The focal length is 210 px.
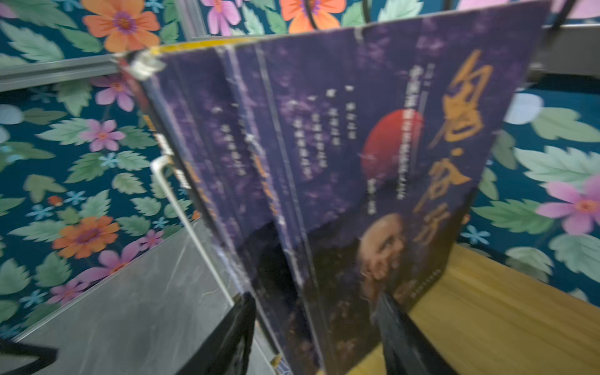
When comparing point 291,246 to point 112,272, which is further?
point 112,272

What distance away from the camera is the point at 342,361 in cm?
16.1

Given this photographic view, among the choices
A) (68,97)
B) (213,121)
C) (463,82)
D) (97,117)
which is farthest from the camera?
(97,117)

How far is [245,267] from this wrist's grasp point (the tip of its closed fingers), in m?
0.036

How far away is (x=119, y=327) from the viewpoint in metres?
0.402

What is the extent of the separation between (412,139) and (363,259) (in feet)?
0.231

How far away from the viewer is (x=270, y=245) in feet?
0.367

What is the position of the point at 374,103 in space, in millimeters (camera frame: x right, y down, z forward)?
(27, -31, 92)

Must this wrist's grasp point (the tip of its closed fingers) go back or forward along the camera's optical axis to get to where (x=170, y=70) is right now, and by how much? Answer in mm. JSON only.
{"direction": "back", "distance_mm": 23}

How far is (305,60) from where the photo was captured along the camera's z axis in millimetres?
71

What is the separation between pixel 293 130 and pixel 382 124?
0.045 m

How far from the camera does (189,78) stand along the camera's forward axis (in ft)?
0.246

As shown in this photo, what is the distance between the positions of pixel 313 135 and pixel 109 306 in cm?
60.7

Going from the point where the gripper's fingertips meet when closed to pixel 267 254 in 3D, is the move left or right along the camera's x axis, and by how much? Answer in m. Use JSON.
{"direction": "left", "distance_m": 0.023}

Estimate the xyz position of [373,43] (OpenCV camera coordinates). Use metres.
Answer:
(0.023, -0.048, 0.080)

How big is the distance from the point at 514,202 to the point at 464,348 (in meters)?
0.198

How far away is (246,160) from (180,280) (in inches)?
20.00

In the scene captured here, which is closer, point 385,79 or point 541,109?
point 385,79

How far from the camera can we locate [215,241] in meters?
0.128

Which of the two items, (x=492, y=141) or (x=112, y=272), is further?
(x=112, y=272)

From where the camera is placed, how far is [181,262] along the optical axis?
1.652 feet

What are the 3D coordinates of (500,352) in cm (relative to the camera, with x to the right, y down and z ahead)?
(14.9, 12.9, 16.9)

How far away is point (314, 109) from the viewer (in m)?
0.079

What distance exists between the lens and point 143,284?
466mm

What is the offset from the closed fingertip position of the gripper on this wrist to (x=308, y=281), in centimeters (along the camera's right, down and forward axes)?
(-0.2, -0.2, 1.5)

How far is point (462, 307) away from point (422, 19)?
224mm

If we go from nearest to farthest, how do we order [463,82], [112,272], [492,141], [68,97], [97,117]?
[463,82], [492,141], [68,97], [97,117], [112,272]
